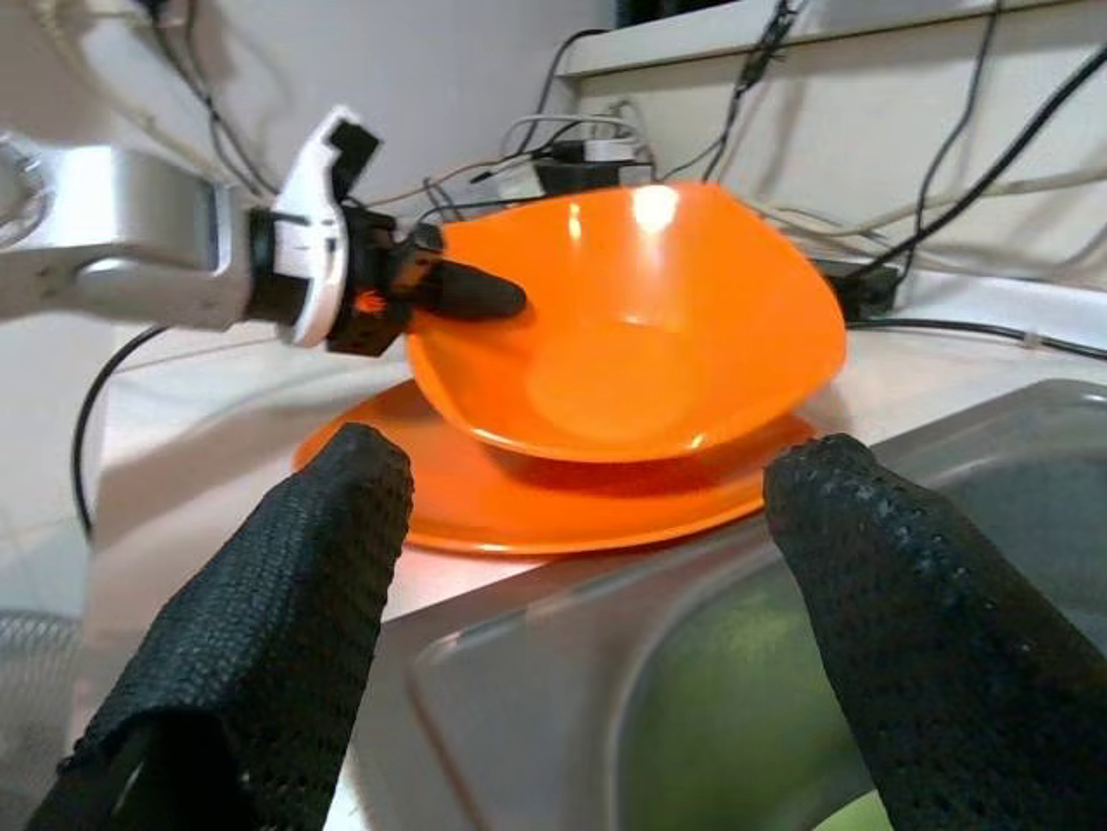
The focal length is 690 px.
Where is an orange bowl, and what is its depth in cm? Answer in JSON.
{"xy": [678, 328], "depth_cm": 36.7}
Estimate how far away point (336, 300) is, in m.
0.291
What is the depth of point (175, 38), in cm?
71.0
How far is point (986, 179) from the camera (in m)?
0.401
